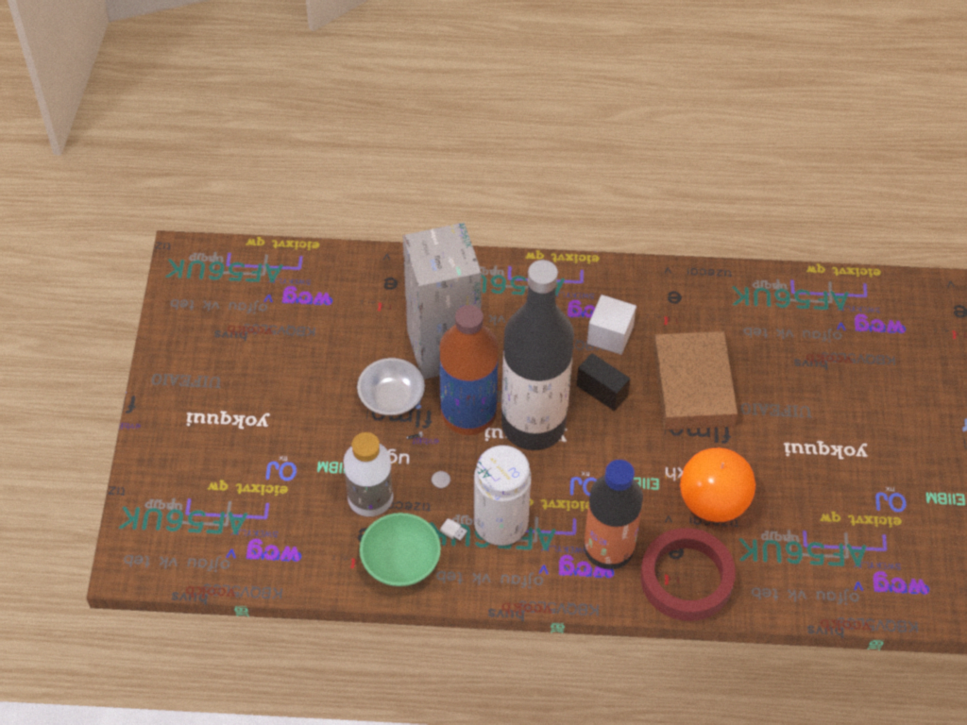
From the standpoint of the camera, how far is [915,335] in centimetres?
217.8

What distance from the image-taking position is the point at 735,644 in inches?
107.14

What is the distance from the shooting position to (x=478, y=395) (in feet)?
6.644

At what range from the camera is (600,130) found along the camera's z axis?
327.4cm

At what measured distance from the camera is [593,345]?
7.104 ft

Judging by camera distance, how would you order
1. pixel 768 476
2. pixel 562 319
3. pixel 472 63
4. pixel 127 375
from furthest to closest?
pixel 472 63, pixel 127 375, pixel 768 476, pixel 562 319

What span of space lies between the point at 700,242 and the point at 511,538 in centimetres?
125.5

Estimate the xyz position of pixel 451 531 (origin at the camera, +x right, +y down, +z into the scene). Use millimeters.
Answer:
(-36, 191, 2017)

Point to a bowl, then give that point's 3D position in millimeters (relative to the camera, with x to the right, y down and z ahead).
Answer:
(399, 549), at (-94, 210, 2009)

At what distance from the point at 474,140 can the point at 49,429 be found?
92.4 centimetres

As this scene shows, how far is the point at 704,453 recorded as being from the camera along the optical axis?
2007 mm

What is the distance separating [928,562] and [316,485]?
27.42 inches

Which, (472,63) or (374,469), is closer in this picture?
(374,469)

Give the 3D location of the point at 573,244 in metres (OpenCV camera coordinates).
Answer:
(0.157, -0.205, 3.132)

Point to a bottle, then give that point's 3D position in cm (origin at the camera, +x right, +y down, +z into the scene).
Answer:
[468,373], at (-1.6, 1.2, 198.4)

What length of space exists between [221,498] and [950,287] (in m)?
0.926

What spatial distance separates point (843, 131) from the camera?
3278 millimetres

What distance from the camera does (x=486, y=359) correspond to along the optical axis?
1981 millimetres

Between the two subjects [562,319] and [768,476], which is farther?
[768,476]
